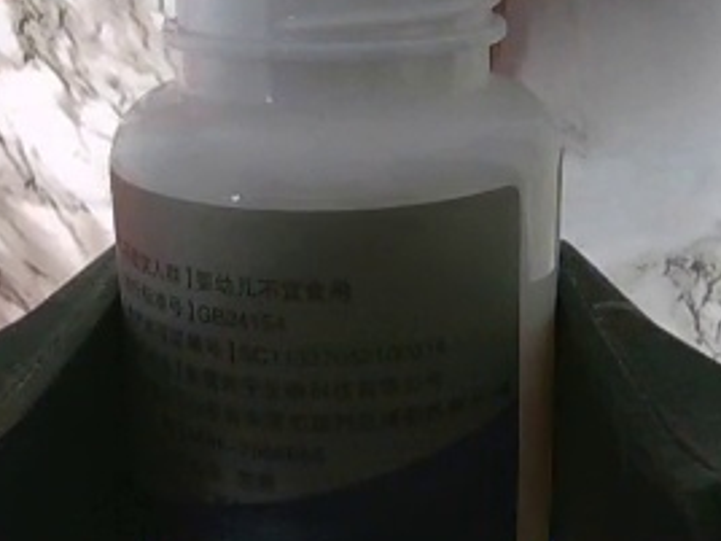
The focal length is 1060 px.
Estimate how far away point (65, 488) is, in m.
0.091
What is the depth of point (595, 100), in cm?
17.8
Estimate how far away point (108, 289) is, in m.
0.115
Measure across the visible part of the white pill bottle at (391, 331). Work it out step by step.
Physical span ≈ 4.4 cm
Edge pixels: (130, 331), (552, 331)
Apparent span = 552 - 130 = 422 px
